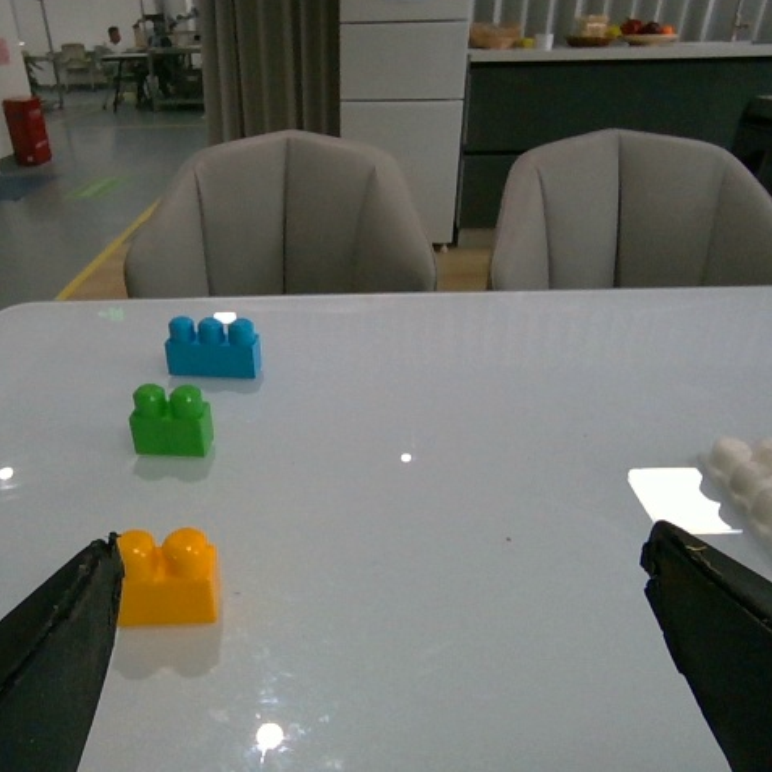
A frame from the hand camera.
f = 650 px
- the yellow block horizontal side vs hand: left
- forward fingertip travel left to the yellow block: 20.1 cm
